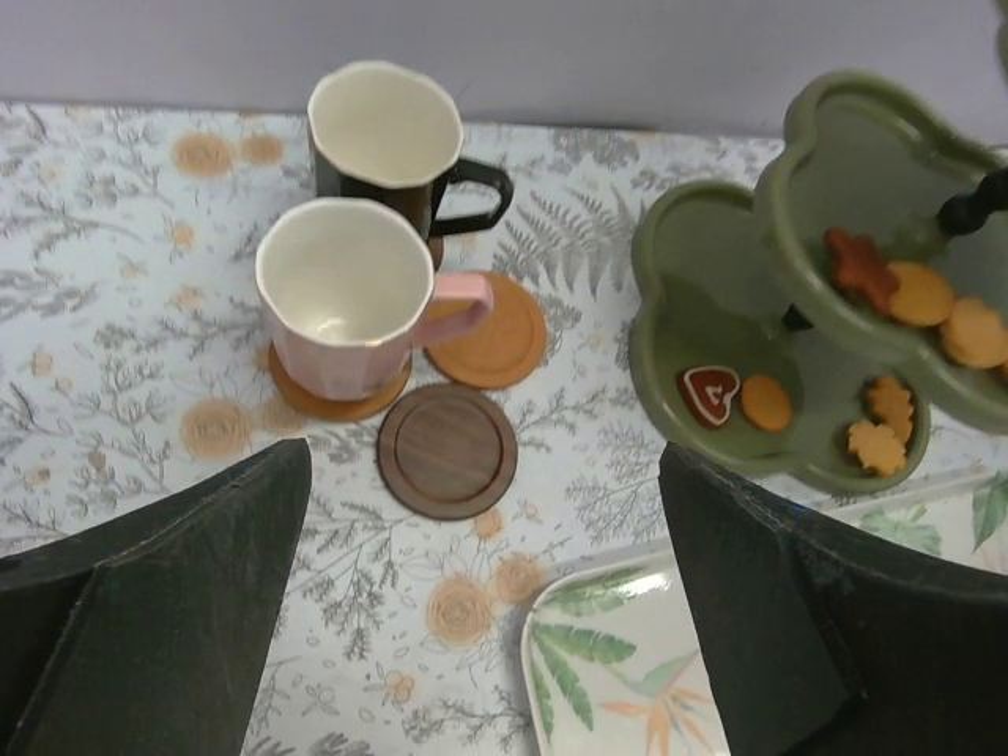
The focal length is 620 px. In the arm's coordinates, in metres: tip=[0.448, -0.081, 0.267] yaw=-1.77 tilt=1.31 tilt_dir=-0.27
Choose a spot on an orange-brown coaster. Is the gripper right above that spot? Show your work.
Orange-brown coaster: pixel (498, 355)
Going straight down, the gripper lands at: (391, 577)
Gap right in the picture ≈ 0.061 m
Gap up in the picture ≈ 0.147 m
Picture right, in the arm's axes = (cos(yaw), sin(yaw)) = (cos(-1.77), sin(-1.77)) = (-0.198, -0.980)
Picture up, in the arm's axes = (-sin(yaw), cos(yaw)) = (0.980, -0.198)
Move = gap right · picture right + gap up · picture up = 0.061 · (-0.198, -0.980) + 0.147 · (0.980, -0.198) = (0.132, -0.089) m
Goal = tip + move = (0.448, -0.081) + (0.132, -0.089) = (0.580, -0.170) m
Distance to move = √(0.132² + (-0.089)²) = 0.159 m
Lined up (within 0.02 m)? 0.159 ≥ 0.02, so no
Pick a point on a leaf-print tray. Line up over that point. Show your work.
Leaf-print tray: pixel (618, 684)
Going straight down, the gripper lands at: (391, 577)
Gap right in the picture ≈ 0.138 m
Gap up in the picture ≈ -0.058 m
Picture right, in the arm's axes = (cos(yaw), sin(yaw)) = (cos(-1.77), sin(-1.77)) = (-0.198, -0.980)
Picture up, in the arm's axes = (-sin(yaw), cos(yaw)) = (0.980, -0.198)
Move = gap right · picture right + gap up · picture up = 0.138 · (-0.198, -0.980) + (-0.058) · (0.980, -0.198) = (-0.084, -0.124) m
Goal = tip + move = (0.448, -0.081) + (-0.084, -0.124) = (0.364, -0.205) m
Distance to move = √((-0.084)² + (-0.124)²) = 0.150 m
Lined up before the move (within 0.02 m)? 0.150 ≥ 0.02, so no
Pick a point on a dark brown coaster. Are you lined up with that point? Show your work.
Dark brown coaster: pixel (446, 440)
Going straight down, the gripper lands at: (391, 577)
Gap right in the picture ≈ 0.029 m
Gap up in the picture ≈ 0.084 m
Picture right, in the arm's axes = (cos(yaw), sin(yaw)) = (cos(-1.77), sin(-1.77)) = (-0.198, -0.980)
Picture up, in the arm's axes = (-sin(yaw), cos(yaw)) = (0.980, -0.198)
Move = gap right · picture right + gap up · picture up = 0.029 · (-0.198, -0.980) + 0.084 · (0.980, -0.198) = (0.077, -0.045) m
Goal = tip + move = (0.448, -0.081) + (0.077, -0.045) = (0.525, -0.126) m
Distance to move = √(0.077² + (-0.045)²) = 0.089 m
Lined up (within 0.02 m)? 0.089 ≥ 0.02, so no
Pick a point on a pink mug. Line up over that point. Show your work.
Pink mug: pixel (348, 284)
Going straight down, the gripper lands at: (391, 577)
Gap right in the picture ≈ -0.041 m
Gap up in the picture ≈ 0.155 m
Picture right, in the arm's axes = (cos(yaw), sin(yaw)) = (cos(-1.77), sin(-1.77)) = (-0.198, -0.980)
Picture up, in the arm's axes = (-sin(yaw), cos(yaw)) = (0.980, -0.198)
Move = gap right · picture right + gap up · picture up = -0.041 · (-0.198, -0.980) + 0.155 · (0.980, -0.198) = (0.160, 0.009) m
Goal = tip + move = (0.448, -0.081) + (0.160, 0.009) = (0.608, -0.072) m
Distance to move = √(0.160² + 0.009²) = 0.160 m
Lined up before the move (within 0.02 m)? 0.160 ≥ 0.02, so no
